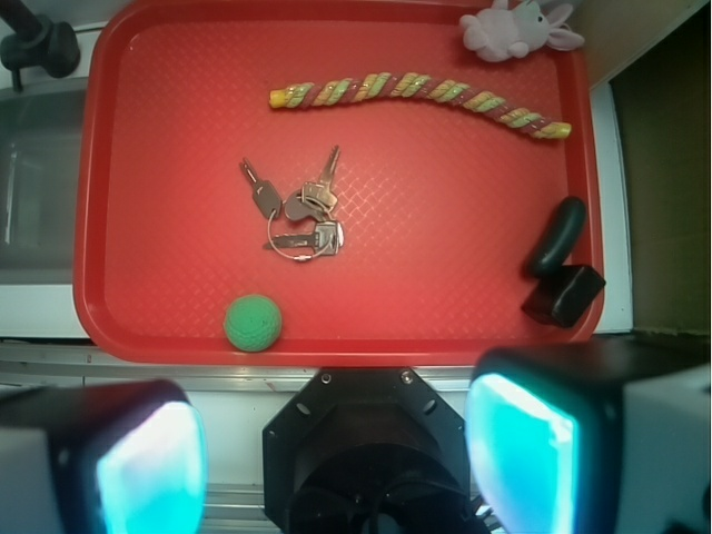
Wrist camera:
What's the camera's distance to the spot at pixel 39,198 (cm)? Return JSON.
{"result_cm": 30.3}
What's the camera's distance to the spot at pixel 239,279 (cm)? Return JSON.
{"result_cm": 29.4}
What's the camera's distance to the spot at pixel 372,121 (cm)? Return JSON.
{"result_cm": 30.1}
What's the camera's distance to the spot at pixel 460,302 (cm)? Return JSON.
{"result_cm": 29.6}
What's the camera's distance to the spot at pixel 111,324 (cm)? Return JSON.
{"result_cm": 28.6}
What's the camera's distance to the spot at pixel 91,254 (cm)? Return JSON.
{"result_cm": 28.3}
